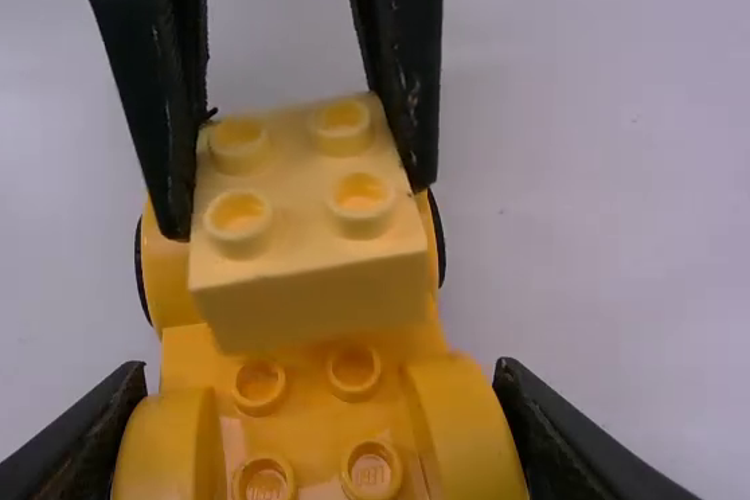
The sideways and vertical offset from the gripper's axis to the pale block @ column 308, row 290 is 0.002 meters left and 0.029 meters up.
